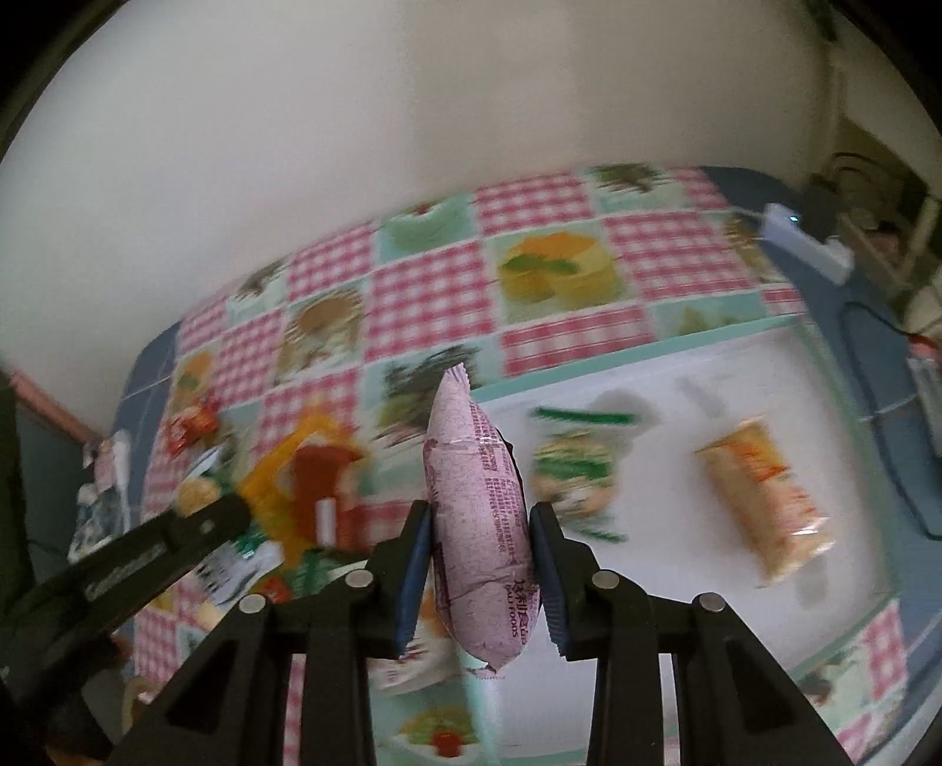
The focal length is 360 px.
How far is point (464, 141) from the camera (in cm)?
33.7
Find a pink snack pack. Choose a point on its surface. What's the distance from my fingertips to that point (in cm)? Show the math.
Where the fingertips would meet: pixel (480, 515), depth: about 12.9 cm
Pink snack pack: pixel (486, 578), depth: about 9.5 cm
Ahead = object depth - fingertip depth = 9.5 - 12.9 = -3.4 cm
Right of the fingertips: about 0.1 cm
Down from the fingertips: about 0.9 cm
Straight-line distance = sqrt(ahead^2 + right^2 + down^2) = sqrt((-3.4)^2 + 0.1^2 + 0.9^2) = 3.5 cm
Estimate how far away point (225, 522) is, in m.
0.126
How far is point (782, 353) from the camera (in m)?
0.209
